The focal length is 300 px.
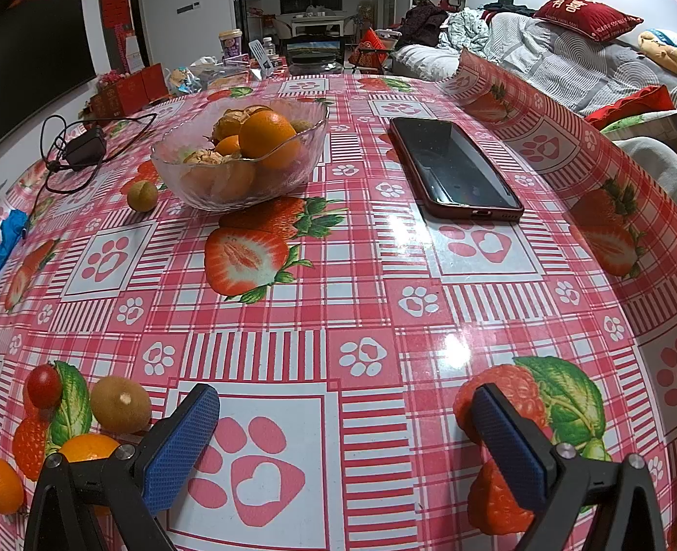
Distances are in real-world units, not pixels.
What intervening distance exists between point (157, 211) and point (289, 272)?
132 millimetres

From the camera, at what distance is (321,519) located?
0.078 metres

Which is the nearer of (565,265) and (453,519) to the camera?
(453,519)

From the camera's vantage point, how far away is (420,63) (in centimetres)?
150.4

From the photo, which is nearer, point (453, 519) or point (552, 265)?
point (453, 519)

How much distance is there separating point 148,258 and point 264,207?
0.083 meters

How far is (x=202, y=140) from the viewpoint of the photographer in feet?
0.689

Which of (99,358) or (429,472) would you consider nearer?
(429,472)

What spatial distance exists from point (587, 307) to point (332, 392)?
6.02 inches

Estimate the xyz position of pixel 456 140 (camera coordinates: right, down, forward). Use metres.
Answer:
(0.106, -0.126, 0.240)

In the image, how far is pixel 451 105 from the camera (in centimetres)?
34.3

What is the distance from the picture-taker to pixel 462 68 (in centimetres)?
38.7

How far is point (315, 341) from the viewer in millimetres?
126

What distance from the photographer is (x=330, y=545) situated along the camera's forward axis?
71mm

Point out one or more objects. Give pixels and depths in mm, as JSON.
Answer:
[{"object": "cloth", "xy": [352, 282], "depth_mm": 146}, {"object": "bowl", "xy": [240, 160], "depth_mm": 146}]

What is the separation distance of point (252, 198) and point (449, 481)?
6.97 inches

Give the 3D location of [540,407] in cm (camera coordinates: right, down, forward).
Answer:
(8.8, 5.5, 9.9)

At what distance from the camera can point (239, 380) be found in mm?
113
